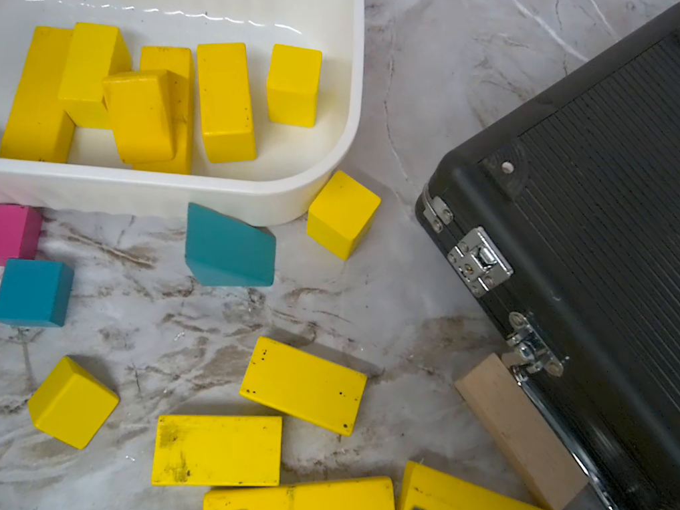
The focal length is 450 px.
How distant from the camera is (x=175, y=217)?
0.252 m

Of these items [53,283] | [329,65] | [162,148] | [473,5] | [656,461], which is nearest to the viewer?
[656,461]

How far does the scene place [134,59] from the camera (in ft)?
0.950

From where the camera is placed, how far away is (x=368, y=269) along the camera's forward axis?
0.266 meters

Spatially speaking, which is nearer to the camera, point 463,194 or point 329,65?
point 463,194

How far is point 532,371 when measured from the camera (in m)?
0.218

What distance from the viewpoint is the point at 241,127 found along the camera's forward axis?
25.1 cm

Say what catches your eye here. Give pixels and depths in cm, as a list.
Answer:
- tan block [517,430]: 23.1 cm

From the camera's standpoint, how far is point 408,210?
0.925 ft

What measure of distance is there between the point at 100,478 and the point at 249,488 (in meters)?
0.075

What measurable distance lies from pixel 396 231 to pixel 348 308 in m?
0.055

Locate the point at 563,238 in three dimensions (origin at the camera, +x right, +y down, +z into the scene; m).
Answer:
(0.105, -0.007, 0.216)

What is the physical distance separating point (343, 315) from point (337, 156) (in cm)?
8.7

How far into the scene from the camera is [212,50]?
0.872 ft

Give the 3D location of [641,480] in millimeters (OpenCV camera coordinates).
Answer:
(140, 99, 208)

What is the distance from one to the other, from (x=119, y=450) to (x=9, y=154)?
6.33 inches

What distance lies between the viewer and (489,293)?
0.791 feet

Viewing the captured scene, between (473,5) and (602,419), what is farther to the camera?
(473,5)
